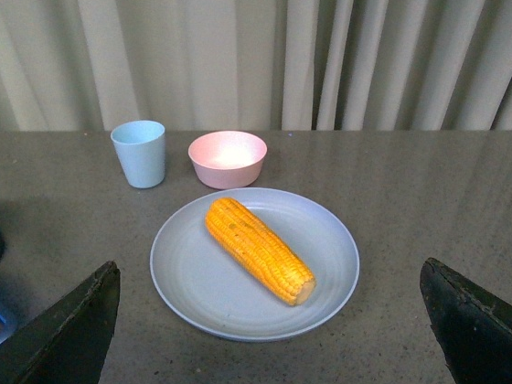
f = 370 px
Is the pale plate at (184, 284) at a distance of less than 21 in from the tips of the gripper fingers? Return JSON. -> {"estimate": true}
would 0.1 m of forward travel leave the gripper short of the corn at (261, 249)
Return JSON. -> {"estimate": true}
